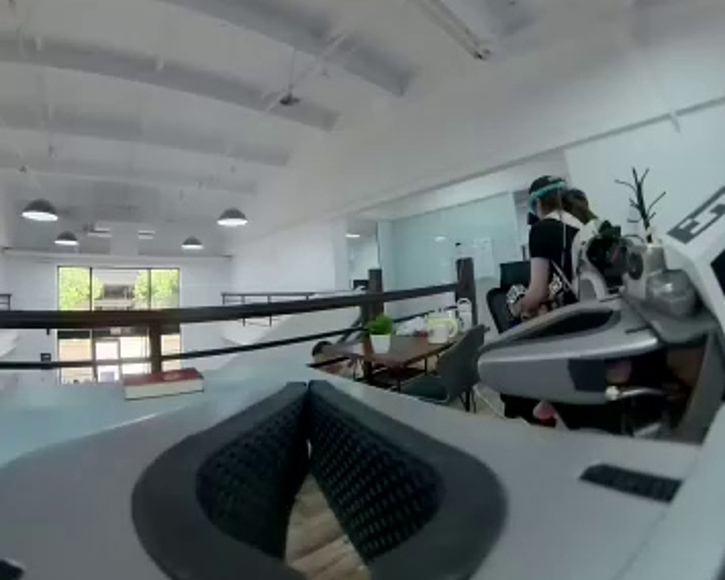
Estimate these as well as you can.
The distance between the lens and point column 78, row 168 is 3.72m.
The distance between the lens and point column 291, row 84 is 3.36m.
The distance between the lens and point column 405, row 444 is 0.07m.
